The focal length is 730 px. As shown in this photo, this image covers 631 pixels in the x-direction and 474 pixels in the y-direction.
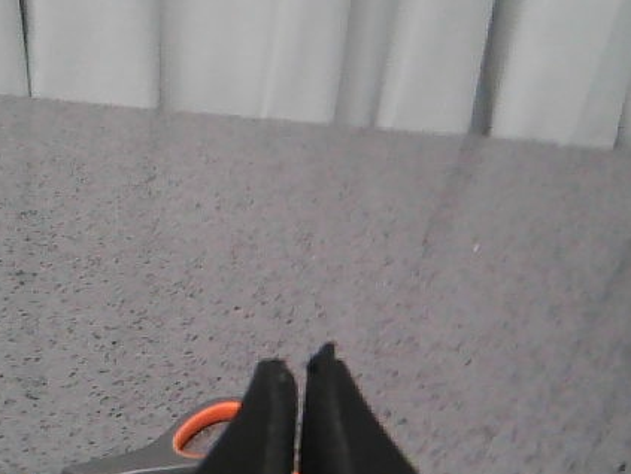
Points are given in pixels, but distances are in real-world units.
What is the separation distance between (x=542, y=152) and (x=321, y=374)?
24.47 inches

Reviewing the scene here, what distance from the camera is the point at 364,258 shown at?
1.606 feet

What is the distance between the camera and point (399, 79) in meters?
0.651

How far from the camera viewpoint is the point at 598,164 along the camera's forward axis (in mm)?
681

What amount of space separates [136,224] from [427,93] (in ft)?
1.022

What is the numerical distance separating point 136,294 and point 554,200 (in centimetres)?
35.6

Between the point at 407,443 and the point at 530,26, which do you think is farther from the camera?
the point at 530,26

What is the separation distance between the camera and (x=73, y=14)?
568 millimetres

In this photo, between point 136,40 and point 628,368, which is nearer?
point 628,368

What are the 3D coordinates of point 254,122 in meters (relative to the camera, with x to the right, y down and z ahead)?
(-0.053, -0.099, 0.636)

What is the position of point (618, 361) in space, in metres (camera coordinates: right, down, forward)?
(0.178, 0.073, 0.442)

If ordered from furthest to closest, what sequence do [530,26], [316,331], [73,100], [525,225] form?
[530,26] > [73,100] > [525,225] > [316,331]

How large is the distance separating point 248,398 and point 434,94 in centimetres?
60.0

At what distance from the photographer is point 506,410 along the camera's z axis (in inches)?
15.50

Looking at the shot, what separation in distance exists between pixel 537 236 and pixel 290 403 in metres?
0.488

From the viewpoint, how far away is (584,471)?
0.368 meters

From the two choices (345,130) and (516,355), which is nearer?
(516,355)

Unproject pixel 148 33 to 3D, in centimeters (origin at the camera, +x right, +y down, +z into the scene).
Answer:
(-13.7, -16.7, 59.5)

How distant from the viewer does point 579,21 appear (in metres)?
0.645

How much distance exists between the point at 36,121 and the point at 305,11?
23.1 centimetres

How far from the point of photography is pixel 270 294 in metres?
0.441

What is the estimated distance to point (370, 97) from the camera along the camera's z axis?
0.675 meters

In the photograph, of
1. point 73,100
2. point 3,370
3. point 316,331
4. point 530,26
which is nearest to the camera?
point 3,370
